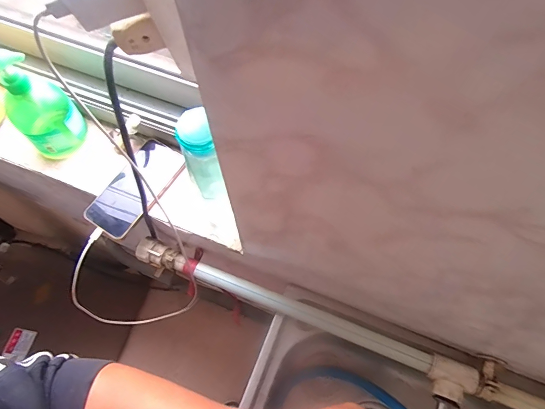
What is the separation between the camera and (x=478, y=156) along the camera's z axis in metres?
0.17

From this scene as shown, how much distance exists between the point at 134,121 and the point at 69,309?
2.347ft

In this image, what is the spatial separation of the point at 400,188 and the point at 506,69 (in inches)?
3.77

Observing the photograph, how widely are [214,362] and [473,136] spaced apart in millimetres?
1501

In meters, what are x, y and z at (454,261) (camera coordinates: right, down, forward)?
(0.133, 0.042, 0.275)

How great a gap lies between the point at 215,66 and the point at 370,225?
0.526 ft

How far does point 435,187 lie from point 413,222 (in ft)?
0.16

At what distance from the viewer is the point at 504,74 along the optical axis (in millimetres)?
131

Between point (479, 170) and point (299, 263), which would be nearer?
point (479, 170)

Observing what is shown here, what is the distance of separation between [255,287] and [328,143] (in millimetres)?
396

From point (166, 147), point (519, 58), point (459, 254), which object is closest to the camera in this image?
point (519, 58)

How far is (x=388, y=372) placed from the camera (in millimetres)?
655

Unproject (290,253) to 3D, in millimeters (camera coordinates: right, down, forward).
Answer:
(21, 58, 432)

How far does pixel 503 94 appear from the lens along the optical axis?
13.8 centimetres

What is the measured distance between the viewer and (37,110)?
21.13 inches

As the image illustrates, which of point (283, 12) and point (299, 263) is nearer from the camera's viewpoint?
point (283, 12)

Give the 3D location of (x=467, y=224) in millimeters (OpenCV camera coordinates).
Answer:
(116, 13, 226)

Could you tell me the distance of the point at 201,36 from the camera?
0.16m

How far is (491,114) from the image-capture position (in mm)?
148

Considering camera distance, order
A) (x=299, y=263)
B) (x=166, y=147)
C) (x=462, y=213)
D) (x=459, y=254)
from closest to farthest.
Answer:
1. (x=462, y=213)
2. (x=459, y=254)
3. (x=299, y=263)
4. (x=166, y=147)

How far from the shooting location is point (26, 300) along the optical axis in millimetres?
917

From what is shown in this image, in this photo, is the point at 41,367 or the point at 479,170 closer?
the point at 479,170

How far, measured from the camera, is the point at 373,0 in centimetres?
12.6
